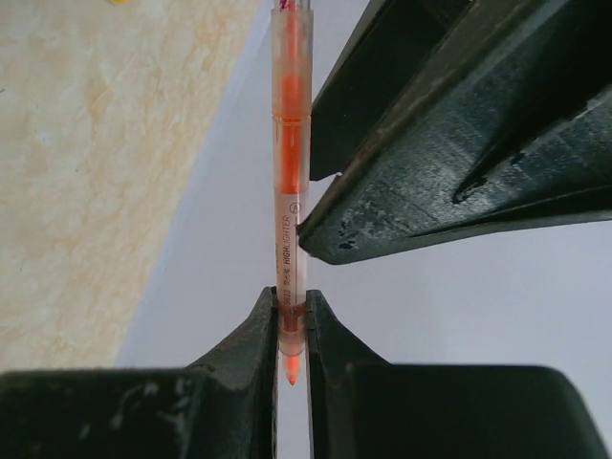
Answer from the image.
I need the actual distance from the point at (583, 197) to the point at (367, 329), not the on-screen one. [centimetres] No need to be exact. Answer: approximately 58cm
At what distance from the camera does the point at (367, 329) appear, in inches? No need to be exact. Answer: approximately 25in
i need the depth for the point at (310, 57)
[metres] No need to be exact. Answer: approximately 0.09m
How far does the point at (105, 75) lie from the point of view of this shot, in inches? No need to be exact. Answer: approximately 14in
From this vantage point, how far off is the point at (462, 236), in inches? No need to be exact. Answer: approximately 3in
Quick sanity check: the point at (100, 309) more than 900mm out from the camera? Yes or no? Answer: no
